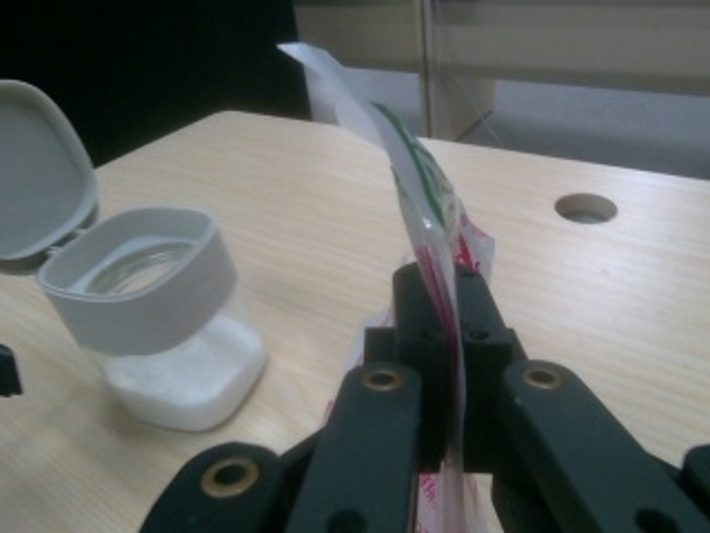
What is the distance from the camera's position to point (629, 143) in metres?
1.795

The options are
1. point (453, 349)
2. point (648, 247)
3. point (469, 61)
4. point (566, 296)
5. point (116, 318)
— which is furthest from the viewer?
point (469, 61)

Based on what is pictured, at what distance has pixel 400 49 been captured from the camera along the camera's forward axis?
172.8cm

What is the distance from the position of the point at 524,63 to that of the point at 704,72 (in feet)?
1.679

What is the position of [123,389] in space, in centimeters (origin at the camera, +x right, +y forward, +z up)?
(-12.2, 26.3, -6.5)

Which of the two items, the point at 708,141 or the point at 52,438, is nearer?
the point at 52,438

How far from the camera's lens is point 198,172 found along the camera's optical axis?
1.822 feet

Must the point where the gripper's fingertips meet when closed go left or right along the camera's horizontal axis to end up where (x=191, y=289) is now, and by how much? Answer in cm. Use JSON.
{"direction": "left", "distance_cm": 9.2}

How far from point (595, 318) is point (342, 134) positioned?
38.5 cm

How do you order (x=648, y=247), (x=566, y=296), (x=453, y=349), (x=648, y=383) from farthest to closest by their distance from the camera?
1. (x=648, y=247)
2. (x=566, y=296)
3. (x=648, y=383)
4. (x=453, y=349)

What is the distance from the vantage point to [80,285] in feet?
0.811

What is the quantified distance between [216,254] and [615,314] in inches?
9.52

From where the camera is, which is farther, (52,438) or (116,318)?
(52,438)

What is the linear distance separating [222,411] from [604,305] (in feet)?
0.799

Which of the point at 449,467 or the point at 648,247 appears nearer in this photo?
the point at 449,467

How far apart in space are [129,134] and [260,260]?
29.06 inches

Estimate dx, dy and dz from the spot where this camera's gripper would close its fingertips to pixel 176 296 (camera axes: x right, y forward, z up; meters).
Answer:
(-0.096, 0.111, -0.007)

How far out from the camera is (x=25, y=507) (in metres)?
0.258

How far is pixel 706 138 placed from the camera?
1.740 meters

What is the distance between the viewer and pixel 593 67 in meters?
1.415

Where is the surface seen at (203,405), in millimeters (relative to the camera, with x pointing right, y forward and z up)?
(-80, 263, -74)

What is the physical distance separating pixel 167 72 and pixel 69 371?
2.830ft

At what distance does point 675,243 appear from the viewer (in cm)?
34.0

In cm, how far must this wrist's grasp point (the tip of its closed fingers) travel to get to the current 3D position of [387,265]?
25.9

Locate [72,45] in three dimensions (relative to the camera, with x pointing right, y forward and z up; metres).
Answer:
(-0.484, 0.859, 0.380)

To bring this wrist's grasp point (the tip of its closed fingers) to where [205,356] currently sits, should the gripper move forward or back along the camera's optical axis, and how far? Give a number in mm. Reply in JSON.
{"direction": "forward", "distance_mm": 141}

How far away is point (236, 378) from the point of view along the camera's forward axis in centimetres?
27.5
